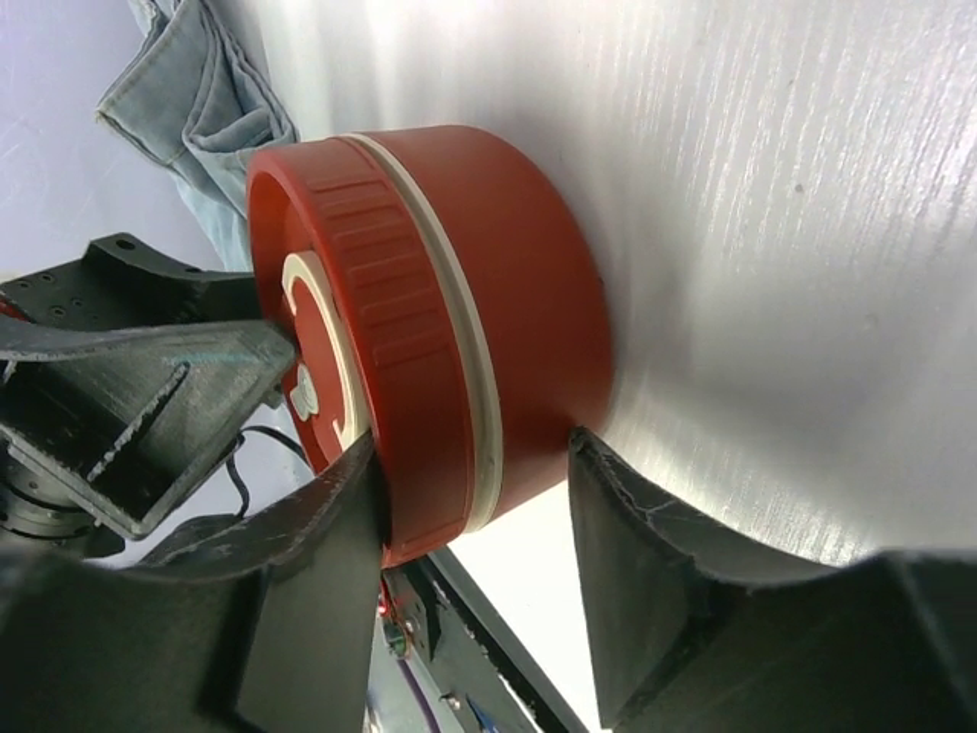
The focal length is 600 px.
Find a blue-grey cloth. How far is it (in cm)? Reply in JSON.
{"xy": [194, 107], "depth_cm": 32.4}
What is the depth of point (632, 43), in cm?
11.6
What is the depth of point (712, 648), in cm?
5.5
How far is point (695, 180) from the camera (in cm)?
11.4
